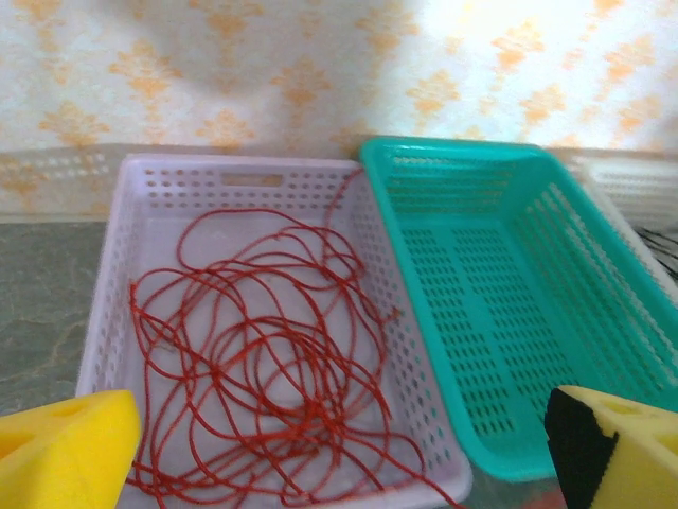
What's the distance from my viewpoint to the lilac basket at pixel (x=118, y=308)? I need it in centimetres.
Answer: Somewhere near 34.1 centimetres.
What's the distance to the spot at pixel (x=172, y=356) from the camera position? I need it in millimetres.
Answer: Around 369 millimetres.
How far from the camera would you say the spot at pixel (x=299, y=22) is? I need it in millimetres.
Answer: Roughly 364 millimetres.
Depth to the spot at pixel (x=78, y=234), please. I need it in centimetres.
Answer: The camera is 43.8 centimetres from the spot at pixel (x=78, y=234).
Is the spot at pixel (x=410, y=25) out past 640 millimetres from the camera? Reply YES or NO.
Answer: NO
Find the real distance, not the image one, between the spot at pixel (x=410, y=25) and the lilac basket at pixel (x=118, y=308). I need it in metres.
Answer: 0.359 metres or so.
